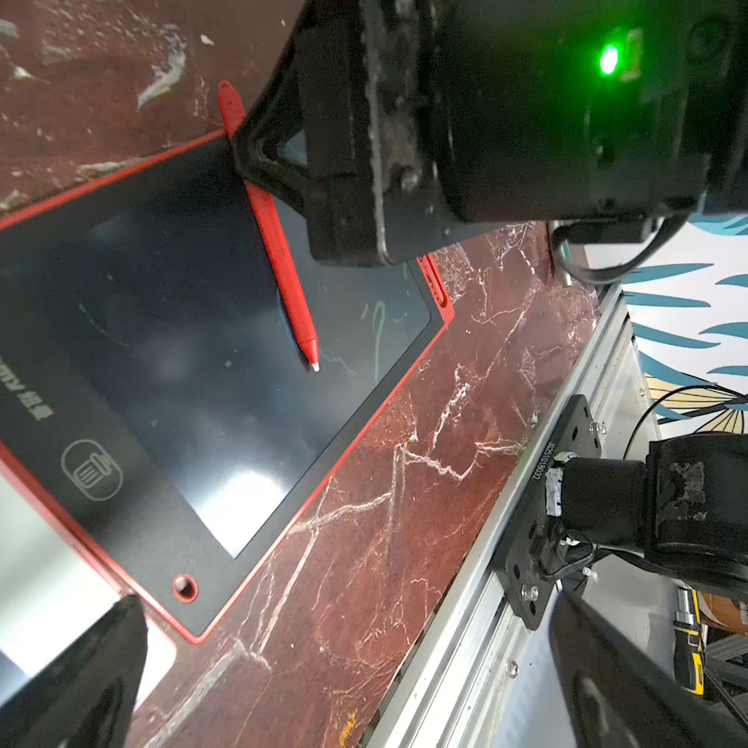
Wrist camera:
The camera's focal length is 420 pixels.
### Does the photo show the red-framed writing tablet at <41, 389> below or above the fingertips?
Above.

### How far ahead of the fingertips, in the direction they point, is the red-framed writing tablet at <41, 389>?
About 5.0 centimeters.

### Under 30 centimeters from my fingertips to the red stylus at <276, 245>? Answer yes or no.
Yes.

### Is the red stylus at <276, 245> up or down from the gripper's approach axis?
Up.

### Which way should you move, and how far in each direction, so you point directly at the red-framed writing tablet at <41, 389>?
9.4 centimeters left; 2.6 centimeters up.

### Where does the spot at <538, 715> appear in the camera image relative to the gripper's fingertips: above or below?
Below.

